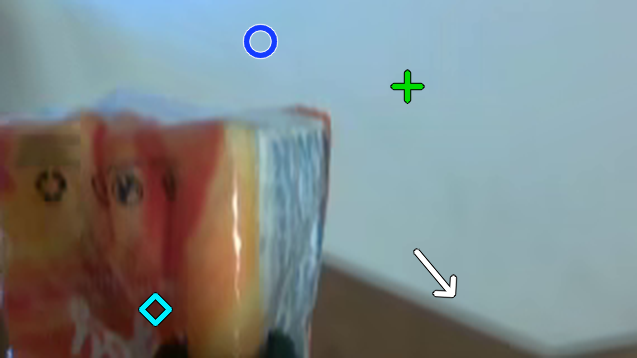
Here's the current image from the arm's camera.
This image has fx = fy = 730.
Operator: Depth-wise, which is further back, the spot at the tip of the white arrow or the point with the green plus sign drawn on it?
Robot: spot at the tip of the white arrow
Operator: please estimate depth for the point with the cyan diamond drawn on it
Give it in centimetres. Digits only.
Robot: 9.6
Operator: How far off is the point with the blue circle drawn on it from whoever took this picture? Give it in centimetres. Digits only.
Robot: 36.5
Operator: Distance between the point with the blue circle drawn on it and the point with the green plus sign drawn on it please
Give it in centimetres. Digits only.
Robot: 9.0
